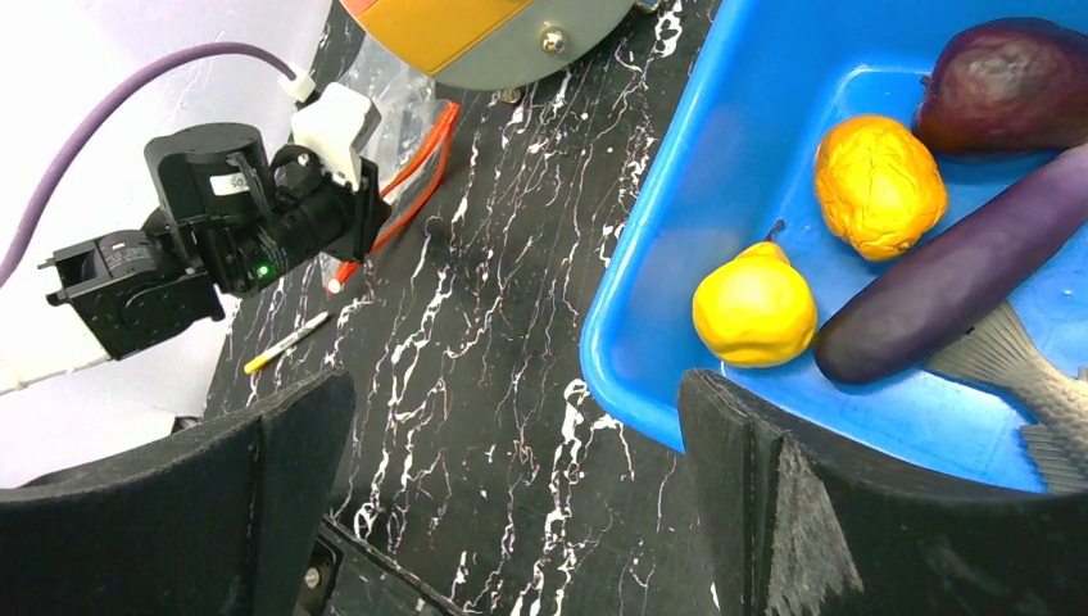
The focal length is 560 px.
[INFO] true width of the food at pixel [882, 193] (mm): 79
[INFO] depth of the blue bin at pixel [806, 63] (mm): 354
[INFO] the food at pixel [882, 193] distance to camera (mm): 300
